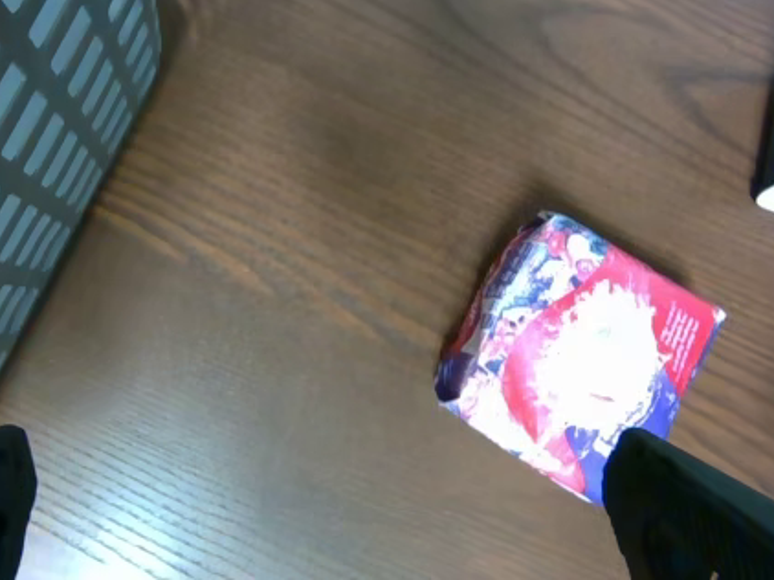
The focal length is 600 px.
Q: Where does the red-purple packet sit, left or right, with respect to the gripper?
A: right
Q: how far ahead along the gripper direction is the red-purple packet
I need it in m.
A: 0.193
